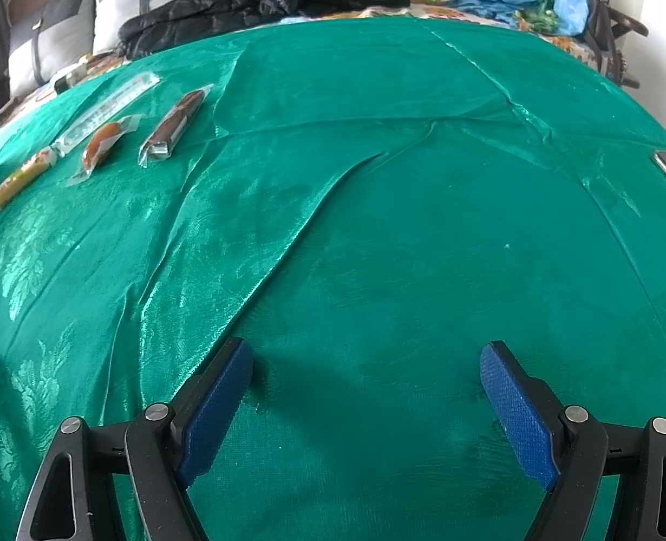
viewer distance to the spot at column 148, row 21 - 0.666m
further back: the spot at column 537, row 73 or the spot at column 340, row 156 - the spot at column 537, row 73
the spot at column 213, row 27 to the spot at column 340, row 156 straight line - 0.806m
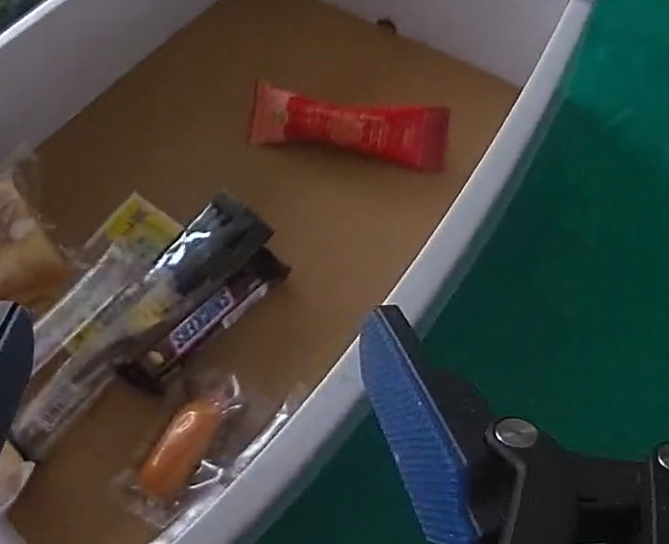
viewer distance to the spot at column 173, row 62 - 0.435m
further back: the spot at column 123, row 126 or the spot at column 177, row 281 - the spot at column 123, row 126
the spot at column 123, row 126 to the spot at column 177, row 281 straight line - 0.156m
